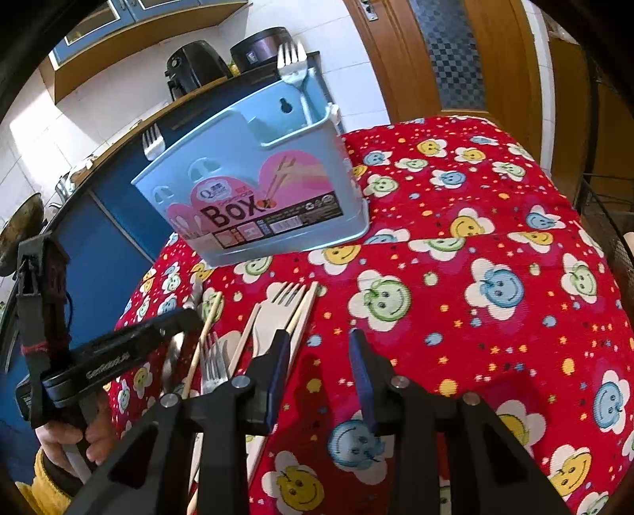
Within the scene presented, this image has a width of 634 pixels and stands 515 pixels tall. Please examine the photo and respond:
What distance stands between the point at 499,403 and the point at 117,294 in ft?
2.412

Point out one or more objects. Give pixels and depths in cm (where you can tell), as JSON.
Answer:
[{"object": "box", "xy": [258, 198], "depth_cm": 17.6}, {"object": "red smiley-flower cloth", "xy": [476, 277], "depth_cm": 12.4}, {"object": "wooden fork", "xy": [274, 313], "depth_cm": 16.5}, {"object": "metal fork", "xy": [214, 365], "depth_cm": 15.9}, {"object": "blue cabinet", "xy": [103, 254]}, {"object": "wooden door", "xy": [456, 56]}]

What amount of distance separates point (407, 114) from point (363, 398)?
1.353 meters

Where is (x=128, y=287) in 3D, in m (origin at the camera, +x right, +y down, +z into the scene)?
(-0.509, 0.031, 0.506)

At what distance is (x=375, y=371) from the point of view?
0.281 ft

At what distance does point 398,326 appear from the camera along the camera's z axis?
13.2 cm

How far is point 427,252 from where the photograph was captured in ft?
0.474

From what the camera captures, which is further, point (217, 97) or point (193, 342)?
point (217, 97)

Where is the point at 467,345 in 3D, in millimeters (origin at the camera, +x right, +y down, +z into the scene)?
(79, 37, 108)

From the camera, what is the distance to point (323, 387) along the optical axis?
0.421ft

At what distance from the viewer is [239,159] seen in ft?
0.489

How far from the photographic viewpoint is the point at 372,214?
0.721ft

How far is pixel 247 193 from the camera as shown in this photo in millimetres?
171

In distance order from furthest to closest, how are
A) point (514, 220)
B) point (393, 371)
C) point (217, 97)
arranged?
1. point (217, 97)
2. point (514, 220)
3. point (393, 371)

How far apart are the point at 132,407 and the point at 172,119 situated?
2.316ft

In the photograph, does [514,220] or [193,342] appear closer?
[514,220]

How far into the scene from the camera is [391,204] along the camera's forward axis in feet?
0.711

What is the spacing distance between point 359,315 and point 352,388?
0.045 m
